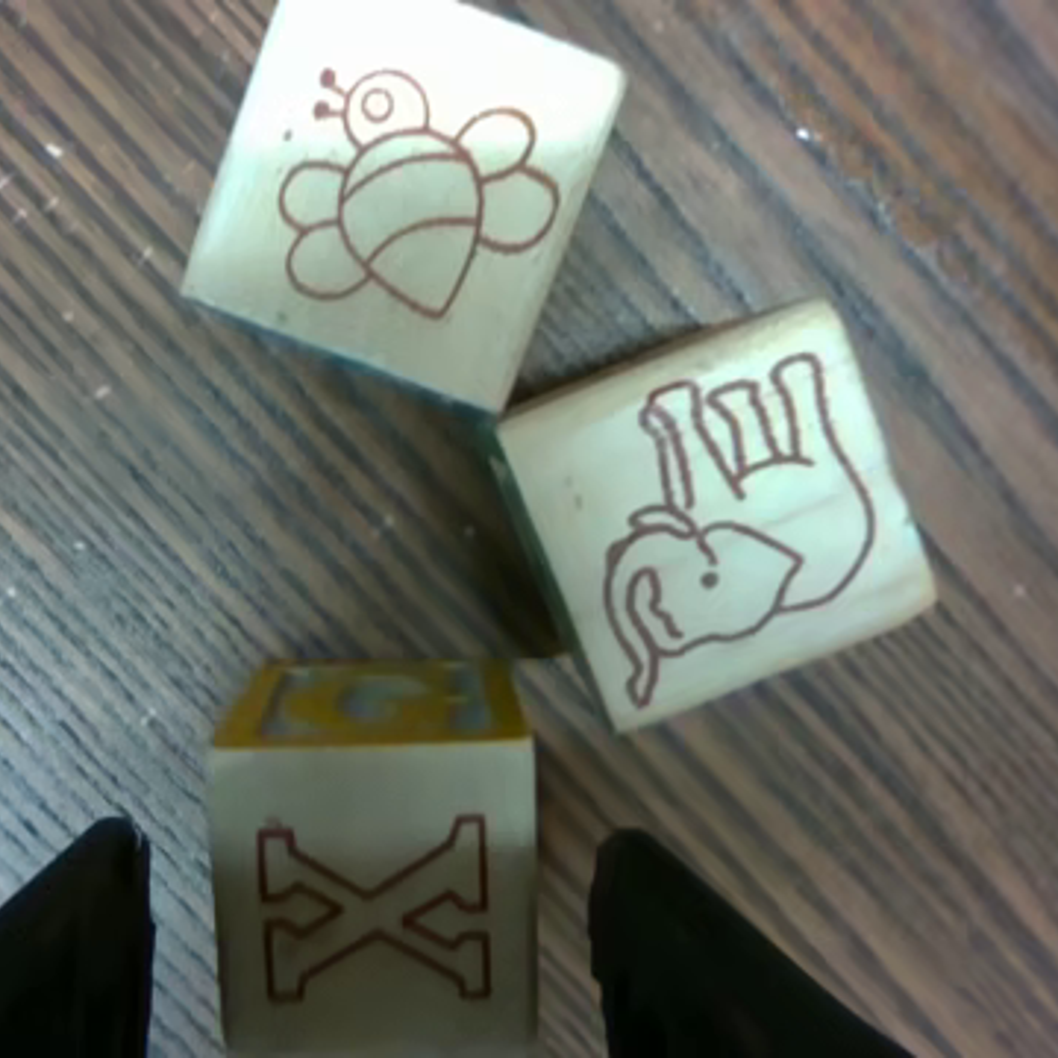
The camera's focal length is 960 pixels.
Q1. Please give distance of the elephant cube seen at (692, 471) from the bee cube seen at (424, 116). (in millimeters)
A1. Around 37 millimeters.

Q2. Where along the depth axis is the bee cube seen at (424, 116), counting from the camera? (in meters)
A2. Around 0.078 meters.

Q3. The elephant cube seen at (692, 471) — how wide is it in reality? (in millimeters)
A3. Around 30 millimeters.

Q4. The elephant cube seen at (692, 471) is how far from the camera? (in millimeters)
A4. Around 81 millimeters.

